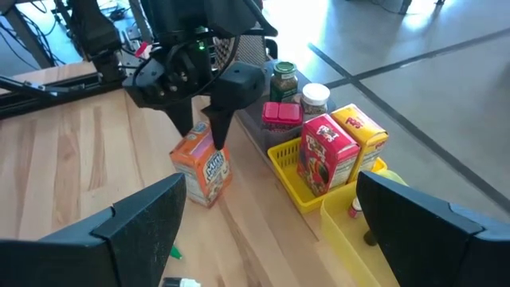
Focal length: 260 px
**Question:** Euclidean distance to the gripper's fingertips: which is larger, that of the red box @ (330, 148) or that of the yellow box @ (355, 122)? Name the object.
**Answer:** the yellow box

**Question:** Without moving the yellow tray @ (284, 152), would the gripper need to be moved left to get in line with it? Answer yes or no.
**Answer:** no

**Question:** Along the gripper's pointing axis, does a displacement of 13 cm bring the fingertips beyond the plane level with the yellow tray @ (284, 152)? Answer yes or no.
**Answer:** no

